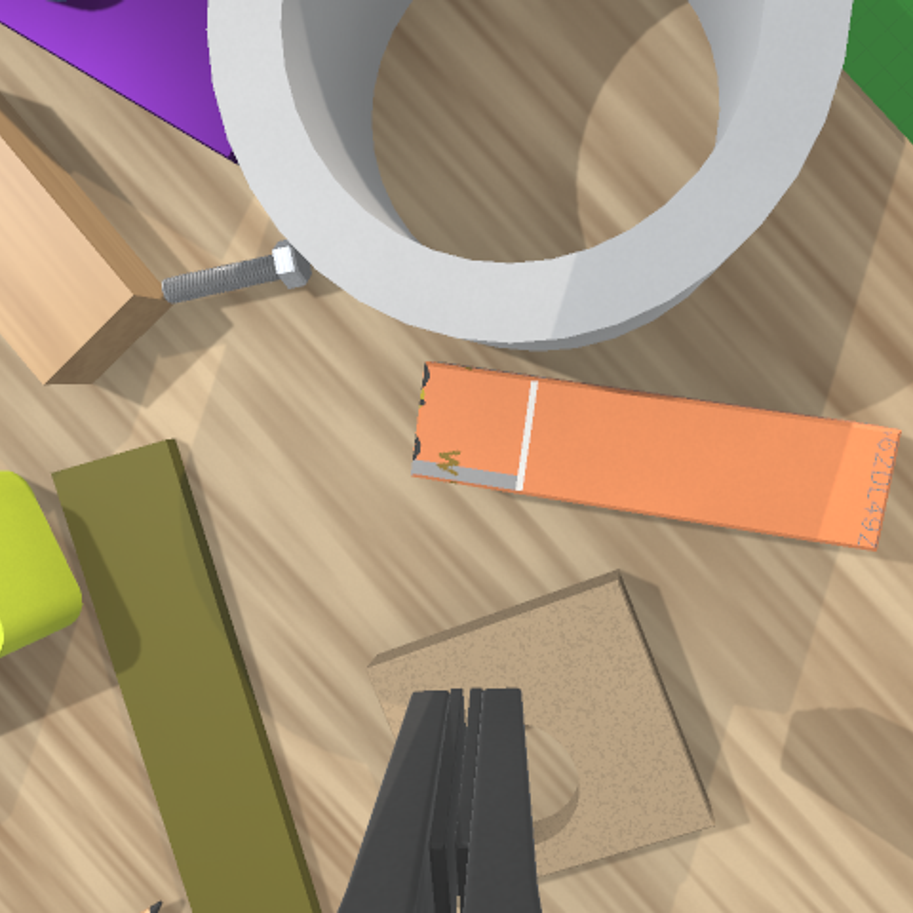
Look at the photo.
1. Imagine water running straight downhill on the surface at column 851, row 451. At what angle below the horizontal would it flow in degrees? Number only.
0
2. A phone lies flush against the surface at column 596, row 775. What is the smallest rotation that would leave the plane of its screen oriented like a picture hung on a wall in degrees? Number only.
90
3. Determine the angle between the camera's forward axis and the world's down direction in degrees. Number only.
13
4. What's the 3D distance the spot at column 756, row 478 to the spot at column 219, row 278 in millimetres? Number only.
124
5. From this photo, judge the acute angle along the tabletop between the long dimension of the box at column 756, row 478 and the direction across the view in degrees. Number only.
8
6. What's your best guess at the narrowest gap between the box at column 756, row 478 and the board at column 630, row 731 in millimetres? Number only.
17
